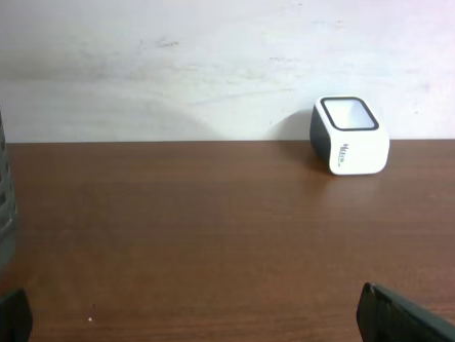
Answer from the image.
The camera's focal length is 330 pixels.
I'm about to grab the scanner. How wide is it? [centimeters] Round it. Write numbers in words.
Thirteen centimetres
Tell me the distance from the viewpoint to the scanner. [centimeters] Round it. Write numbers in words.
Forty-eight centimetres
